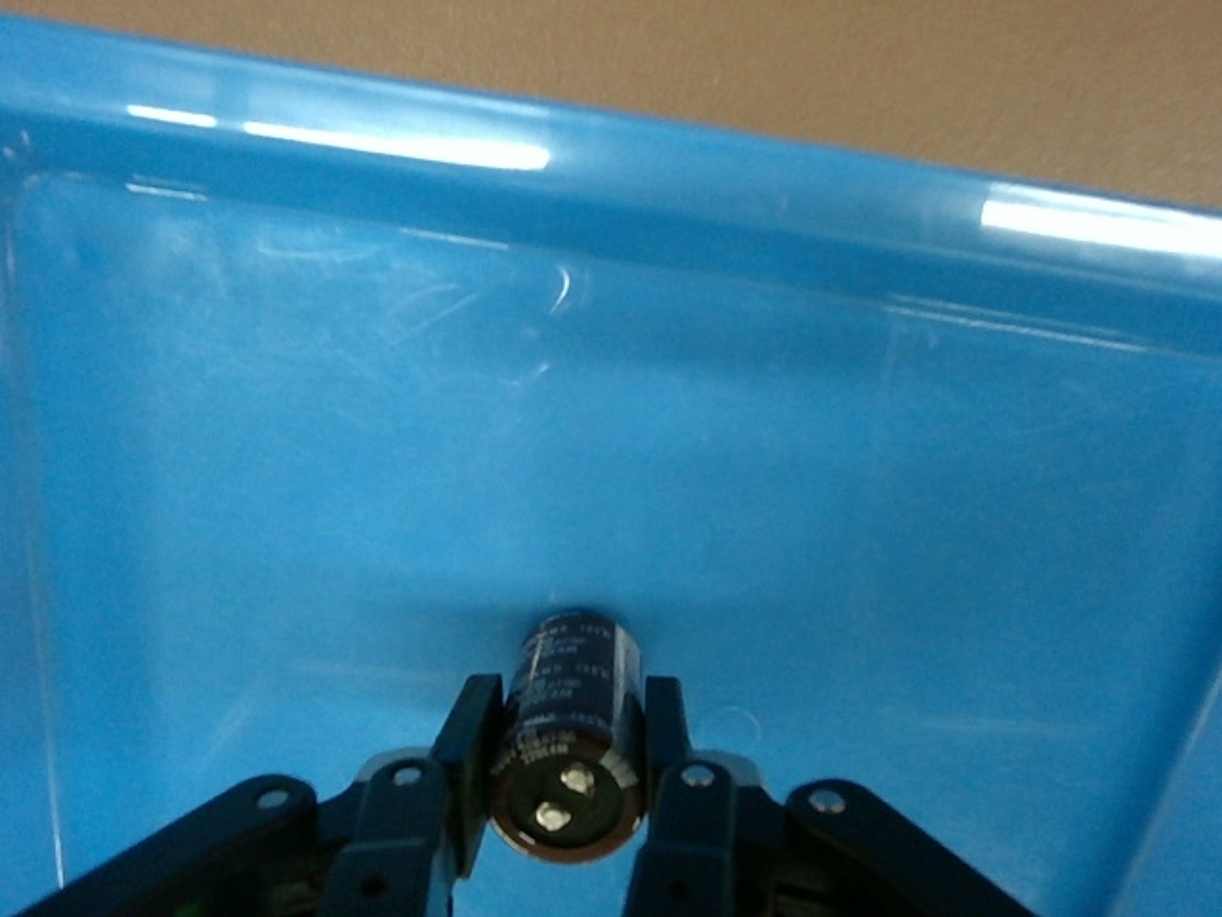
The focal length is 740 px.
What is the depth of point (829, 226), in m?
0.138
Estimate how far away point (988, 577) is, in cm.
17.2
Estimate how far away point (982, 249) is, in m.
0.140
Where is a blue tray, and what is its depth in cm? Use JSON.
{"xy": [573, 383], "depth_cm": 16.0}
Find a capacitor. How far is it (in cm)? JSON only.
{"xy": [569, 711], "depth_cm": 13.4}
